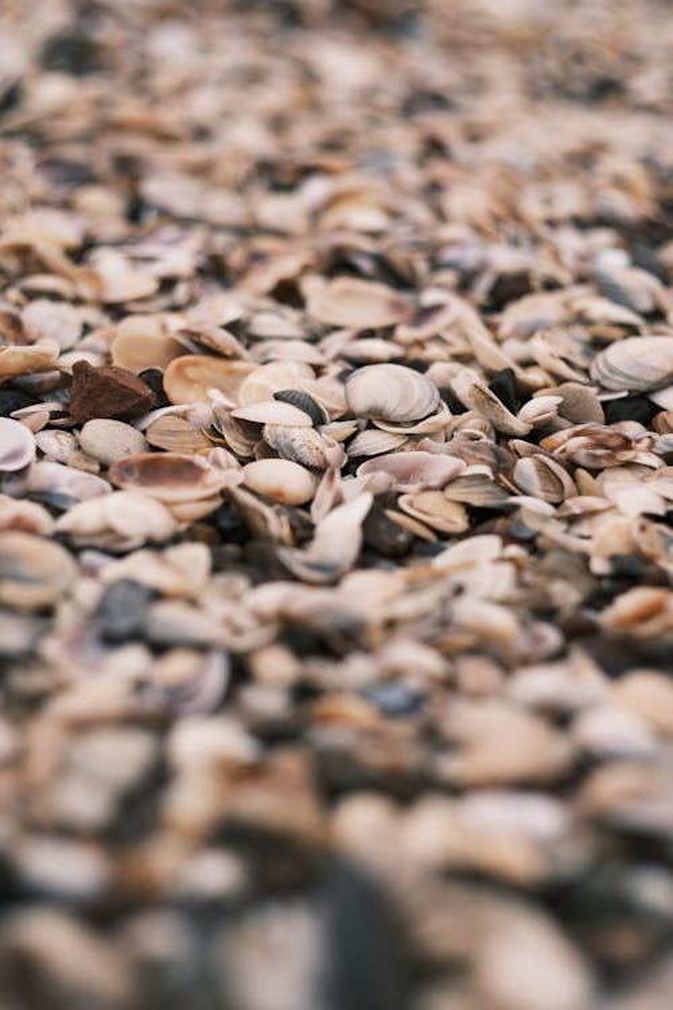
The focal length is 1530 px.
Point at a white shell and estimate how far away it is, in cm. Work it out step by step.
Location: (415, 469)
Edges: (358, 467), (462, 470)
Size in the image = sqrt((462 - 358)^2 + (470 - 467)^2) = 104 px
Real size: about 2.5 cm
Distance = focal length * real size / size in the image = 1530 * 2.5 / 104 = 36.8 cm
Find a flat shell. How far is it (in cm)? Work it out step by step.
Location: (167, 476)
Edges: (111, 470), (225, 481)
Size in the image = sqrt((225 - 111)^2 + (481 - 470)^2) = 115 px
Real size: about 2.7 cm
Distance = focal length * real size / size in the image = 1530 * 2.7 / 115 = 35.9 cm
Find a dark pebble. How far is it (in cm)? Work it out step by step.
Location: (124, 610)
Edges: (109, 641), (137, 582)
Size in the image = sqrt((137 - 109)^2 + (641 - 582)^2) = 65 px
Real size: about 1.4 cm
Distance = focal length * real size / size in the image = 1530 * 1.4 / 65 = 33.0 cm
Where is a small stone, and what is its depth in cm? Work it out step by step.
Location: (108, 393)
Edges: (72, 388), (155, 399)
Size in the image = sqrt((155 - 72)^2 + (399 - 388)^2) = 84 px
Real size: about 2.1 cm
Distance = focal length * real size / size in the image = 1530 * 2.1 / 84 = 38.2 cm
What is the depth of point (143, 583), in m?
0.33
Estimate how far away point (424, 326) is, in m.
0.44
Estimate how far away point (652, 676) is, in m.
0.31
